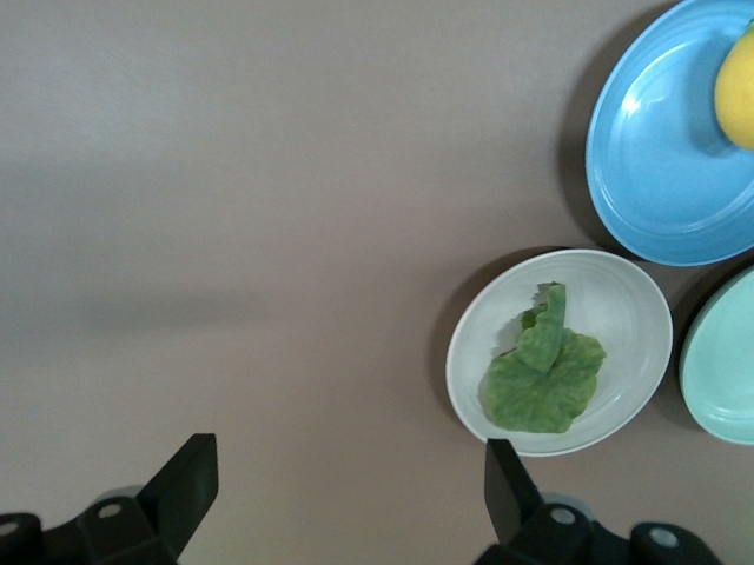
[request] How far must the arm move sideways so the gripper is aligned with the lettuce at pixel column 542, row 377?
(1) 6 in to the right
(2) 6 in to the left
[reply] 1
[request] Estimate the distance between the camera and the lettuce at pixel column 542, row 377.
(1) 16 in
(2) 11 in
[reply] 1
